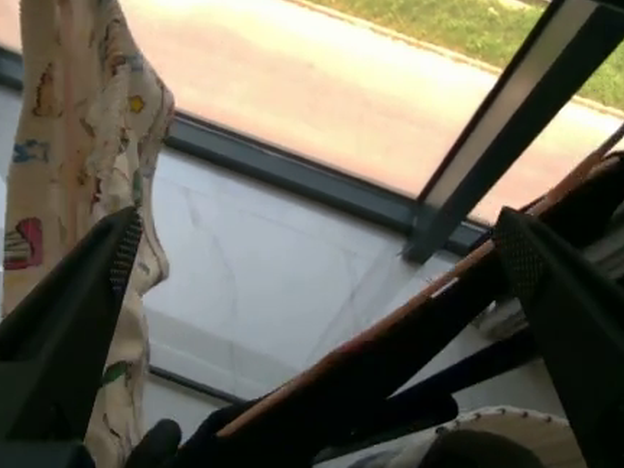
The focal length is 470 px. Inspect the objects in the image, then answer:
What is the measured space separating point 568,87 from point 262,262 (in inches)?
25.36

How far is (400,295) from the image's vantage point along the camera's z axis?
108.4 cm

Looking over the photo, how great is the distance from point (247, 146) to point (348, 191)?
0.269m

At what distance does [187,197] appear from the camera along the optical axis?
1.061 m

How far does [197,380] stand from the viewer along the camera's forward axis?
933 millimetres

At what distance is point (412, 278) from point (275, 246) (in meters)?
0.332

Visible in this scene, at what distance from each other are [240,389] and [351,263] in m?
0.363

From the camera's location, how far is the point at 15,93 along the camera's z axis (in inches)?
43.84

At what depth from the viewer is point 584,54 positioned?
64.2 cm

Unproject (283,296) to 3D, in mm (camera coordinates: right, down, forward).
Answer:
(-62, 135, 1004)

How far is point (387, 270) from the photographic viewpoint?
3.562ft

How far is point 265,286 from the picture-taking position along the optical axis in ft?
3.299

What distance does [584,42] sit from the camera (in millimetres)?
628

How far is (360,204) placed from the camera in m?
1.131

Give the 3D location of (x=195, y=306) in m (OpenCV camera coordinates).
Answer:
(-0.246, 0.155, 0.974)

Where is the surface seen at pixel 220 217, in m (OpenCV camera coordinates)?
(-0.209, -0.037, 1.050)
